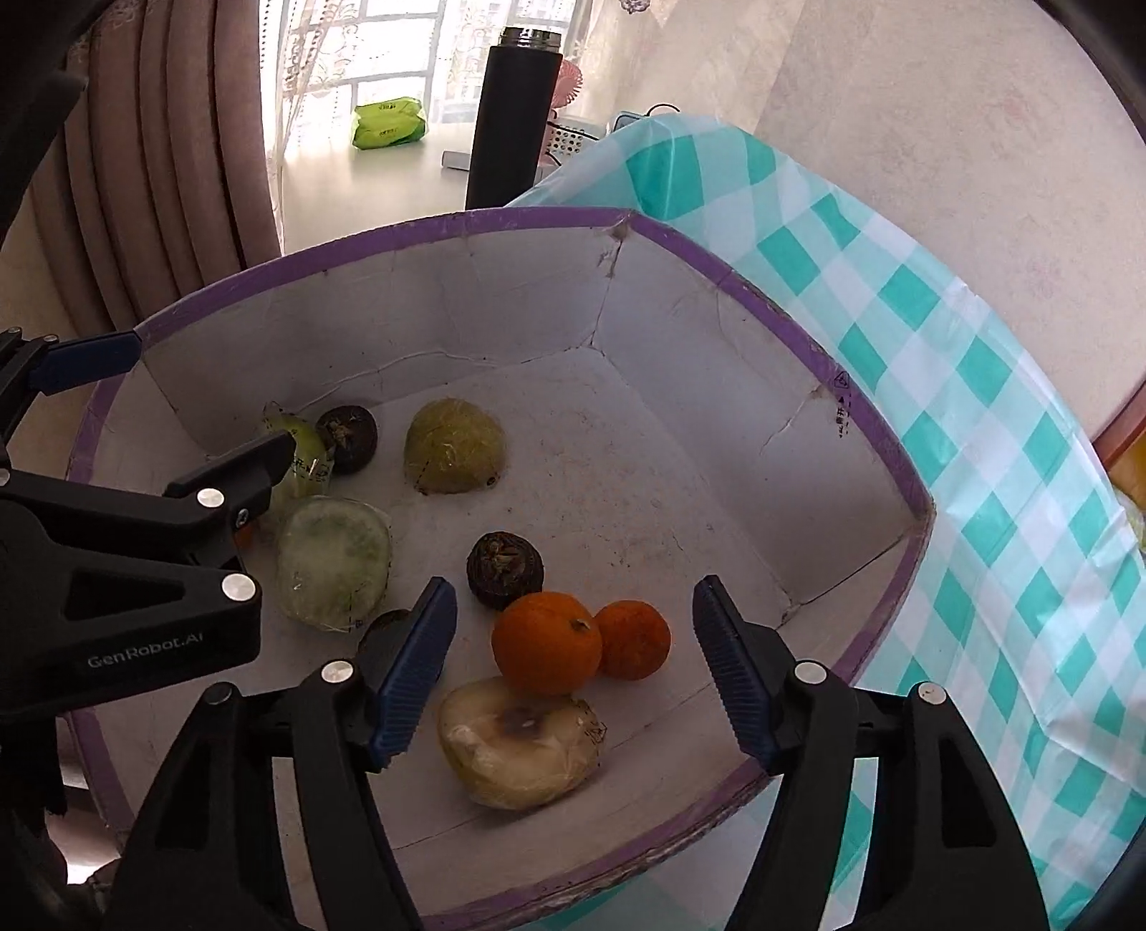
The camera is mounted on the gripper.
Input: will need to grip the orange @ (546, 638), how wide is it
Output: For the orange @ (546, 638), the width is 4.2 cm.
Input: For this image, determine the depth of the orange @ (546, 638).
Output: Relative to the camera, the orange @ (546, 638) sits at a depth of 15.4 cm.
